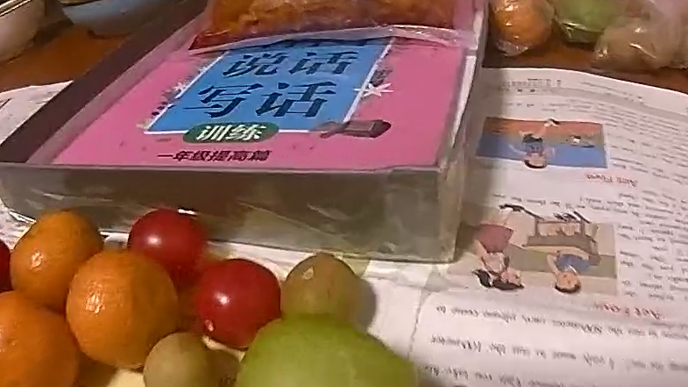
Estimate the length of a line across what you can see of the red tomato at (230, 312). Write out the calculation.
Actual size ≈ 2.7 cm
Edge pixels: (216, 341), (255, 263)
Size in the image = √((255 - 216)² + (341 - 263)²) = 87 px
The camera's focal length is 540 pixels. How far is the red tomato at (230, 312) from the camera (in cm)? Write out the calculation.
Depth = focal length · actual size / size in the image = 540 · 2.7 / 87 = 16.8 cm
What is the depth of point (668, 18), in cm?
26.9
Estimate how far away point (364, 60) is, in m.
0.305
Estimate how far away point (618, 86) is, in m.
0.287
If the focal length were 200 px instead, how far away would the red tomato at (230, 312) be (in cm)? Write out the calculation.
Depth = focal length · actual size / size in the image = 200 · 2.7 / 87 = 6.2 cm
